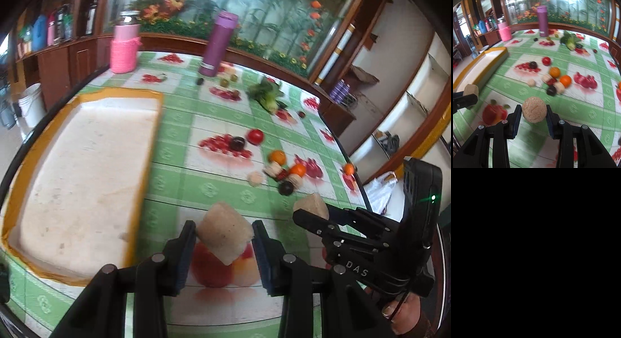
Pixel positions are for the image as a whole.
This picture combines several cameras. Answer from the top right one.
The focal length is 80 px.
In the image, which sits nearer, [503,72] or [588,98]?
[588,98]

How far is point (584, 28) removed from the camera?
2.610ft

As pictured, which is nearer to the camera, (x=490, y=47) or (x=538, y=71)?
(x=538, y=71)

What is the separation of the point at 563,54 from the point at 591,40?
32.2 cm

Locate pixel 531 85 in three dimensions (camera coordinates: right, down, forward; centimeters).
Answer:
(-1.6, 0.4, 21.5)

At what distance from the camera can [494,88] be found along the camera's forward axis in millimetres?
221

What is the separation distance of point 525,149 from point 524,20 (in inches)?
60.22

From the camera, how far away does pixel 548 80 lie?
202mm

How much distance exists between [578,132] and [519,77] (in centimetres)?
21.5

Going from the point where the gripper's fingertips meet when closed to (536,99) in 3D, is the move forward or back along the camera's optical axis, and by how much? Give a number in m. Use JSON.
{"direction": "back", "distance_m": 0.021}

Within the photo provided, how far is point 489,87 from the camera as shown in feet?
0.74

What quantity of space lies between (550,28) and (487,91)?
122.2 cm

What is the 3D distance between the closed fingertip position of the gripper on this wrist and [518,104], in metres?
0.07

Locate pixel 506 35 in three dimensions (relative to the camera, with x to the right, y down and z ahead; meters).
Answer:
(-0.203, -0.332, 0.441)

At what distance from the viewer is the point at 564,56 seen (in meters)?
0.29

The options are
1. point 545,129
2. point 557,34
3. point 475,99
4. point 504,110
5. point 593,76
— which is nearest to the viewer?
point 475,99

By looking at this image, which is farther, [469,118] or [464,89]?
[464,89]

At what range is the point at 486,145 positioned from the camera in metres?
0.04

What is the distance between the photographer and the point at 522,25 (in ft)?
3.48

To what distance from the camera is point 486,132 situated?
5.7 cm

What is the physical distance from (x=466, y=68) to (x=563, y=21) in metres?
1.29

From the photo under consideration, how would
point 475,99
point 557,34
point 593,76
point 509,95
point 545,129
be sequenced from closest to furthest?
point 475,99 → point 545,129 → point 509,95 → point 593,76 → point 557,34

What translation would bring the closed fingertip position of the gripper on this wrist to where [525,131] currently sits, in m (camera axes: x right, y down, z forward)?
(-0.016, 0.060, 0.016)

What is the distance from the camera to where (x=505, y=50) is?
0.964ft

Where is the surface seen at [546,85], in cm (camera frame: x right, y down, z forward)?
(2.5, 0.3, 21.6)

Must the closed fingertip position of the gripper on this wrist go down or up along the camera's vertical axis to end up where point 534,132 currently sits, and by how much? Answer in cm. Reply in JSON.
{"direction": "down", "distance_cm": 5.9}

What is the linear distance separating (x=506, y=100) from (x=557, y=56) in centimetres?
24.6
